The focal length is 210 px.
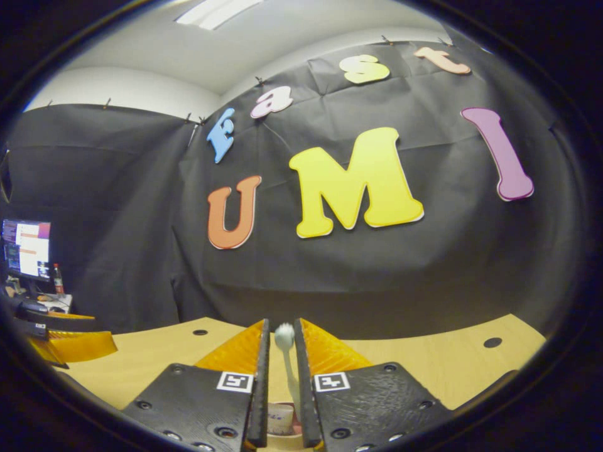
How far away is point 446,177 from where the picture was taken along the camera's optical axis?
14.43 inches

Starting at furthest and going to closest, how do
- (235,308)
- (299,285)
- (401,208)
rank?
1. (235,308)
2. (299,285)
3. (401,208)

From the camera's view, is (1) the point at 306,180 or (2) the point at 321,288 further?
(1) the point at 306,180

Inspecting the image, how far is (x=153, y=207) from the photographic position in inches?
39.83

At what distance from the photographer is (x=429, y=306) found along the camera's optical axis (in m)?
0.352

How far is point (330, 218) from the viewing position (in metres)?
0.520

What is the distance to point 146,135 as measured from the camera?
0.946 metres

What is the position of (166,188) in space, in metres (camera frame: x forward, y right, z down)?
(1.103, -0.901, -0.296)

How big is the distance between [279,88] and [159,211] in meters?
1.091

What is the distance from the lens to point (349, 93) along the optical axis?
22.68 inches

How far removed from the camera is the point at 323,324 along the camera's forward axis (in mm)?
467

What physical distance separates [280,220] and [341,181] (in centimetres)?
22.8

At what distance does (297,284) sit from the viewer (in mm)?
519

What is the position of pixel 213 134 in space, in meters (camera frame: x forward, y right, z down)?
(1.043, -0.536, -0.662)

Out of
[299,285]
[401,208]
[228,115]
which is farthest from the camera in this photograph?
[228,115]

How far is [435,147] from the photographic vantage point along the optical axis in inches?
15.35

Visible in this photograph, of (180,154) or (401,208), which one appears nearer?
(401,208)

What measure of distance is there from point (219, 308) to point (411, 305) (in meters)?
0.673

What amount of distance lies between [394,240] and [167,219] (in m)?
1.265

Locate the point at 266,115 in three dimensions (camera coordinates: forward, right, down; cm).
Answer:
(79.5, -15.0, -58.6)

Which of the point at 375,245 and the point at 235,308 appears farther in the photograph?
the point at 235,308

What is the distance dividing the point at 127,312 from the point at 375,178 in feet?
4.412

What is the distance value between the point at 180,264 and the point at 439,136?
1.295 m
